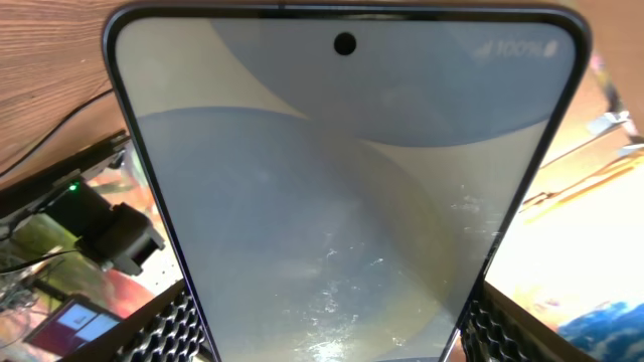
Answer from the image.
Seen from the camera, pixel 214,303 lies at a depth of 8 cm.
Of pixel 595,336 and pixel 269,324, the one in front from the camera's view is pixel 269,324.
Pixel 205,260 has a depth from the camera of 8 cm.
Out of pixel 92,172 and pixel 568,303, the one further from the camera is pixel 568,303.
The z-distance from the camera to pixel 424,215 is 7 cm.
The vector from pixel 568,303 to pixel 424,215 has a length of 143 cm.
